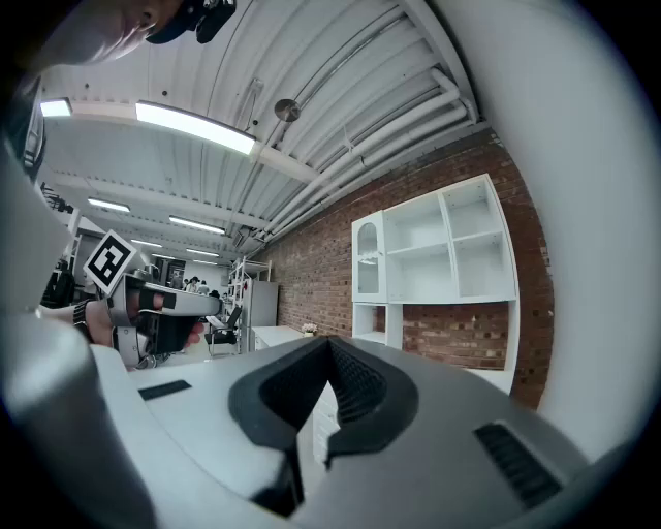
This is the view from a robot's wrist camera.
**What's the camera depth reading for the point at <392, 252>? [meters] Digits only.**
0.95

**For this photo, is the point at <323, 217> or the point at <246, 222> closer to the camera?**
point at <323, 217>

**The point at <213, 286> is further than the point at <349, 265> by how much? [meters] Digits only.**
2.43

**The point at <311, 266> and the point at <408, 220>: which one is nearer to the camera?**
point at <408, 220>

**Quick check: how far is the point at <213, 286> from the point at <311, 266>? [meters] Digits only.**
3.94

